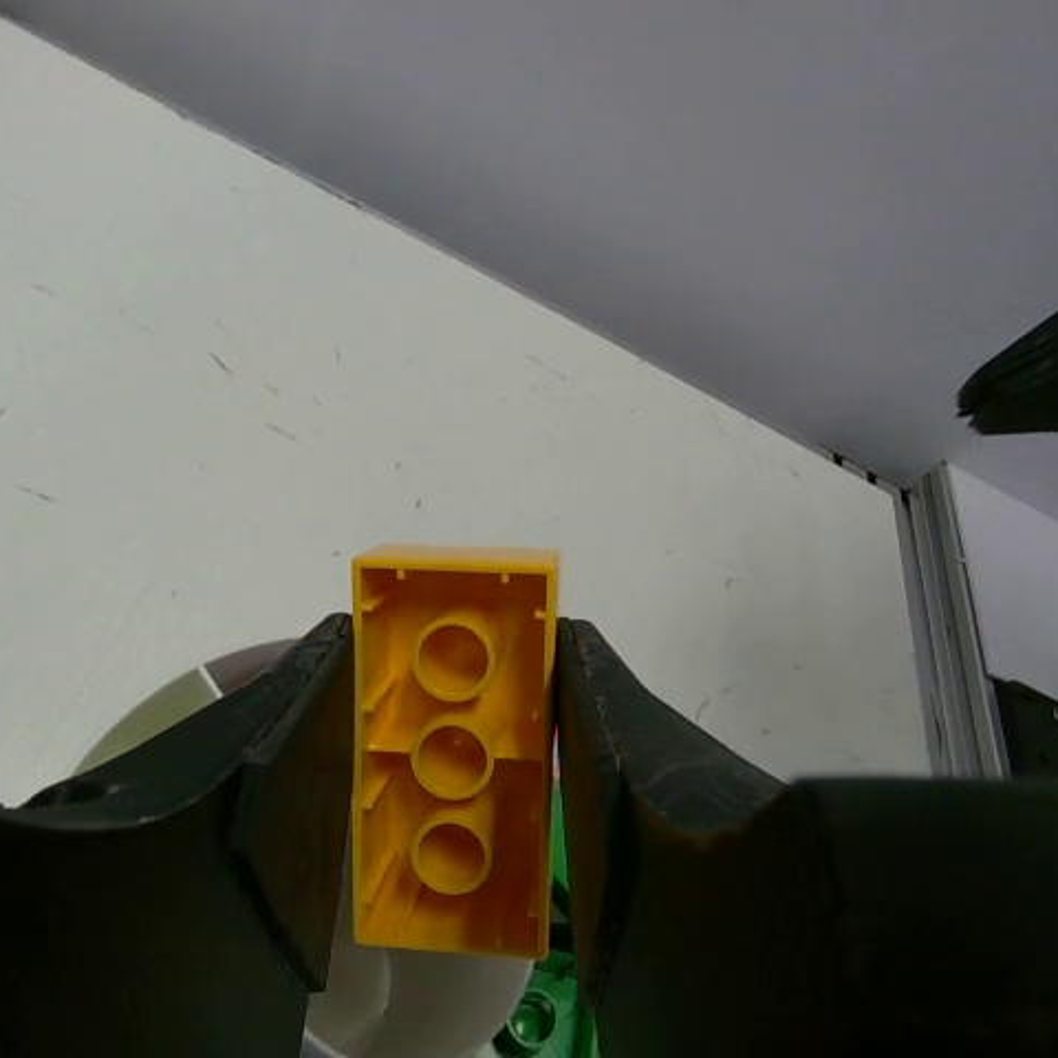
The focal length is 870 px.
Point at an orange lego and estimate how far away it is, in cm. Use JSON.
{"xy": [455, 622], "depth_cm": 13.2}
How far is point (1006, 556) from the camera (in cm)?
59.4
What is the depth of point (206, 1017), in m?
0.071
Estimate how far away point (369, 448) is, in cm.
40.3
